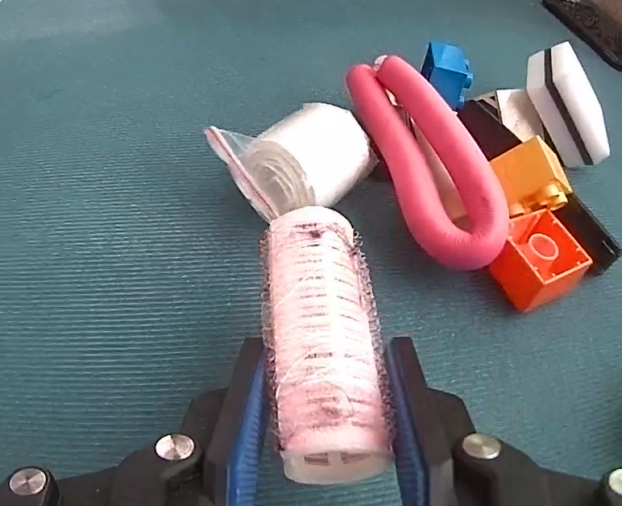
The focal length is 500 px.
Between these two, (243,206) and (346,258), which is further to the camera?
(243,206)

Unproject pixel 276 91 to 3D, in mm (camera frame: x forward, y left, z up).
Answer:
(265, 19, 89)

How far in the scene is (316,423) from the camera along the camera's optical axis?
0.304 feet

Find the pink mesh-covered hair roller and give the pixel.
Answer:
[324,346]

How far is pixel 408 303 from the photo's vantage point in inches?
7.01

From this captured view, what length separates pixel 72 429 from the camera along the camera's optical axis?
0.13 meters

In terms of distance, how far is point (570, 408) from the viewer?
15.2 centimetres

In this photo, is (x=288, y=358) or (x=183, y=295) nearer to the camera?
(x=288, y=358)

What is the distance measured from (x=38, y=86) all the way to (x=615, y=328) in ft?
1.08

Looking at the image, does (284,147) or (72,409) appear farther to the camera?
(284,147)

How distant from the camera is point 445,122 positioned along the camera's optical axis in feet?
0.60

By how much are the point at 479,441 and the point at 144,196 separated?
0.17m

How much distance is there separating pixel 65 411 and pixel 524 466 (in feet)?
0.43

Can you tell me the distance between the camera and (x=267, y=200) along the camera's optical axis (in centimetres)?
17.0

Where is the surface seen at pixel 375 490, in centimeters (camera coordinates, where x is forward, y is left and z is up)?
(13.2, -1.8, -6.9)

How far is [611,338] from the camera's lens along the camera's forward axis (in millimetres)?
172

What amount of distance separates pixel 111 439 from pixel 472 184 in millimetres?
148

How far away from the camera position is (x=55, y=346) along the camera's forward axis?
15.1 cm
